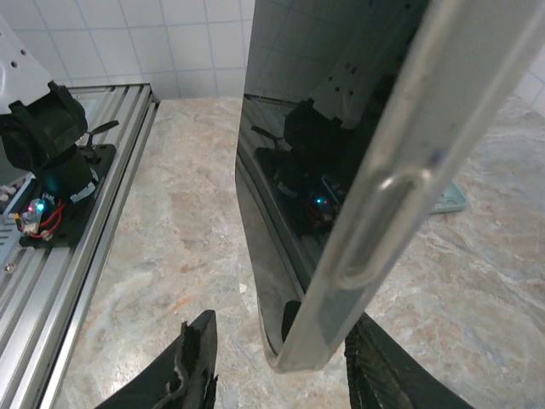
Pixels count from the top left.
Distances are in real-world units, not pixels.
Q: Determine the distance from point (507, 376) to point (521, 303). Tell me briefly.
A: ~3.4 inches
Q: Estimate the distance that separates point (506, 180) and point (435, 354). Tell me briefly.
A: Roughly 12.1 inches.
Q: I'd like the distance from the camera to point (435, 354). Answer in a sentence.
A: That's 12.4 inches.
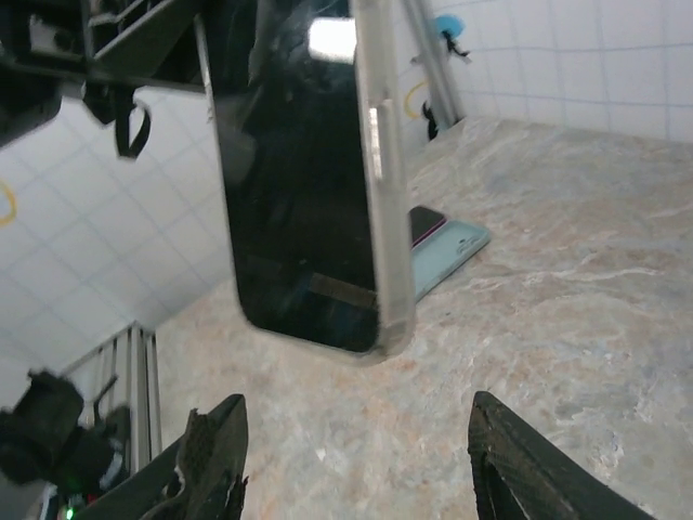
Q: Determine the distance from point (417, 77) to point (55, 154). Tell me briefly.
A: ~25.0 inches
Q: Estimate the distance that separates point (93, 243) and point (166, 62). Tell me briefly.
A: Roughly 24.8 inches.
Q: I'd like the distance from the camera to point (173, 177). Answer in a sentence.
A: That's 27.6 inches.
